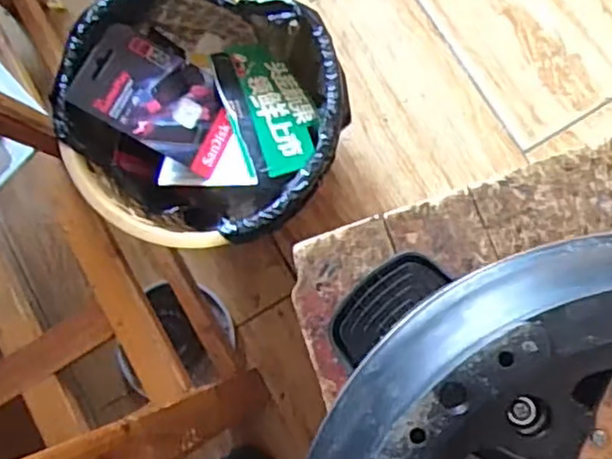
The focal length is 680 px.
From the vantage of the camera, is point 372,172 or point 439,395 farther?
point 372,172

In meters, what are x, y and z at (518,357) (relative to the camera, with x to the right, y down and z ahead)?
(0.065, 0.039, 0.210)

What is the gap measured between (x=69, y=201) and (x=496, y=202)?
41.2 cm

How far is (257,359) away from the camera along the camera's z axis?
2.681ft

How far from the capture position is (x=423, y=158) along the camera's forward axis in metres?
0.805

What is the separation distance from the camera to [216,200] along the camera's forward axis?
28.17 inches

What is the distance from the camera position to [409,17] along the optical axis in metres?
0.838

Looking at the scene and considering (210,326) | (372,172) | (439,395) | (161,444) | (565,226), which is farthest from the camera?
(372,172)

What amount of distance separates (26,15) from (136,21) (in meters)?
0.242

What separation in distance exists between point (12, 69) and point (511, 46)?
0.560 m

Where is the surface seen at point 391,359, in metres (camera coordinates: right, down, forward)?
(0.031, 0.046, 0.245)

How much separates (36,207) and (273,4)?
1.452ft

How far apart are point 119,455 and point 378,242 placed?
0.661 feet

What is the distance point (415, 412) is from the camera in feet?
0.698

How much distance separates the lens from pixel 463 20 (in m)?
0.826

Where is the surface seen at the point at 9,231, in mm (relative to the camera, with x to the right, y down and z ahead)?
(-381, 2, 868)

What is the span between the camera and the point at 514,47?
80.9 cm

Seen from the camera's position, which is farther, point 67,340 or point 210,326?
point 210,326

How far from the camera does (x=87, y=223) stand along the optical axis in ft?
2.154

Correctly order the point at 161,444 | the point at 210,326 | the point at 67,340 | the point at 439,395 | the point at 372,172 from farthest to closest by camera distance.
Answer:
the point at 372,172
the point at 210,326
the point at 67,340
the point at 161,444
the point at 439,395

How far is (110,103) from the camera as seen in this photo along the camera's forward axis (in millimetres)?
627

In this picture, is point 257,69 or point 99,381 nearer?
point 257,69

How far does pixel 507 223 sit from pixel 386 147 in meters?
0.411
